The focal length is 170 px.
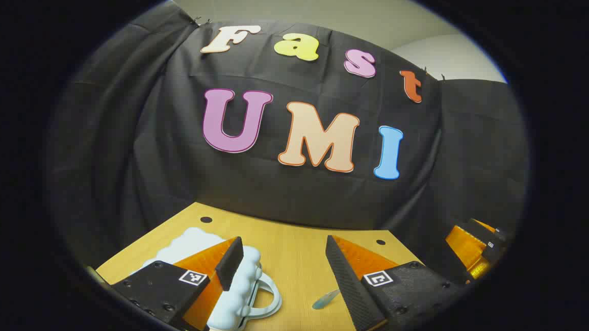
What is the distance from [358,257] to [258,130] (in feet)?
1.992

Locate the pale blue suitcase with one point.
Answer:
(238,288)

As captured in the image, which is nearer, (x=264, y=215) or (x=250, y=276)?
(x=250, y=276)

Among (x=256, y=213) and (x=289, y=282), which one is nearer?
(x=289, y=282)

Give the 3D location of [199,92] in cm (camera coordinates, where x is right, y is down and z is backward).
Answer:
(-43.2, -38.7, -59.1)

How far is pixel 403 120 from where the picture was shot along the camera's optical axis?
2.230 ft

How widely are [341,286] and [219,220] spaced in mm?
620

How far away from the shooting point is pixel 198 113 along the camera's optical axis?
1.989 feet

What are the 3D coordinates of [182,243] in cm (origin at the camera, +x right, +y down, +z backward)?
(-21.8, 17.4, -23.1)

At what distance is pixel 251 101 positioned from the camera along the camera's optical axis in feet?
2.015

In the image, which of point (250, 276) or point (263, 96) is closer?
point (250, 276)

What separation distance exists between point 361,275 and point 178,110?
2.833 feet

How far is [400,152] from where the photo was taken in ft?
2.278

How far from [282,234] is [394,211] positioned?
1.810 ft

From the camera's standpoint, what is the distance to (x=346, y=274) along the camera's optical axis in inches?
3.12

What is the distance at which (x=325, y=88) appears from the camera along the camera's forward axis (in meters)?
0.638

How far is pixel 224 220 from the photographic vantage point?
0.587 meters

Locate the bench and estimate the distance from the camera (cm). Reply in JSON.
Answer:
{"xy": [297, 252], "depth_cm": 47.8}

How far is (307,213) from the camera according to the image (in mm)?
688
